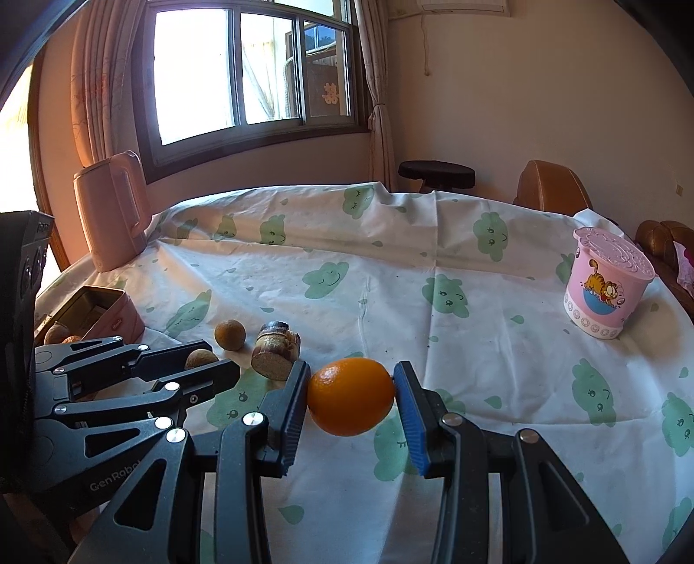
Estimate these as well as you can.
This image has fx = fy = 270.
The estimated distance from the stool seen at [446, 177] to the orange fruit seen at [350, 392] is 191.3 cm.
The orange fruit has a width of 3.6 cm.
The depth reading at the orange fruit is 9.9 cm.
